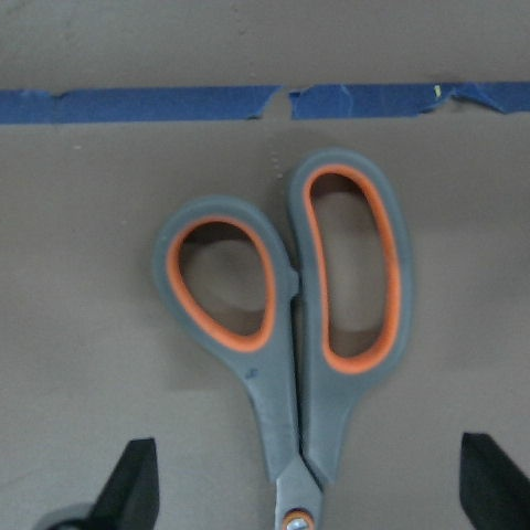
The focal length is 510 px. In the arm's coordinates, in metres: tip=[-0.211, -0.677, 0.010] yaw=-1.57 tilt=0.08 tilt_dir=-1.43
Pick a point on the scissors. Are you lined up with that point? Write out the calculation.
Scissors: pixel (300, 424)
Where the gripper would land: (303, 445)
Gap right in the image ≈ 0.000 m
Gap up in the image ≈ 0.006 m
Image right, in the arm's axes = (cos(yaw), sin(yaw)) = (cos(-1.57), sin(-1.57)) = (0.001, -1.000)
Image up, in the arm's axes = (-sin(yaw), cos(yaw)) = (1.000, 0.001)
Move = gap right × image right + gap up × image up = 0.000 × (0.001, -1.000) + 0.006 × (1.000, 0.001) = (0.006, 0.000) m
Target = tip + move = (-0.211, -0.677) + (0.006, 0.000) = (-0.205, -0.677) m
Distance to move = √(0.006² + 0.000²) = 0.006 m
Lined up (within 0.02 m)? 0.006 < 0.02, so yes
